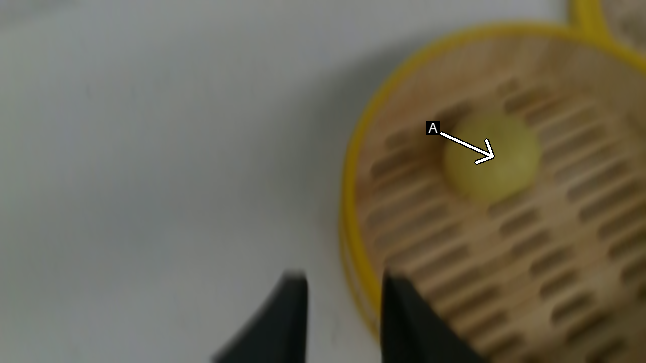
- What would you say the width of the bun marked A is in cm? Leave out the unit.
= 5.6
